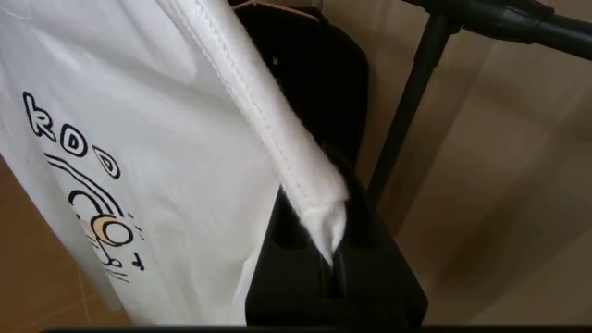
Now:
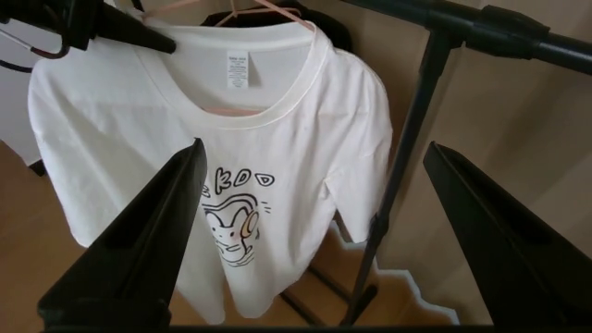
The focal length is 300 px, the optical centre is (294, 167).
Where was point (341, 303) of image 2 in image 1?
out of view
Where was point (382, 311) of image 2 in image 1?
out of view
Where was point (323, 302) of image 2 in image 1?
out of view
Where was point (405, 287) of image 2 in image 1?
out of view
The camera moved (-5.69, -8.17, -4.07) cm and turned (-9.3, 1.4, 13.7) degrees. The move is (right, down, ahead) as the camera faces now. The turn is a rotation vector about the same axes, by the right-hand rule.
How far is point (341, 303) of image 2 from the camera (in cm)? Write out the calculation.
In image 1: out of view, so can't triangulate
Depth: about 122.0 cm
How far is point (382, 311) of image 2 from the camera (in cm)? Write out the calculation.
In image 1: out of view, so can't triangulate
Depth: about 120.0 cm
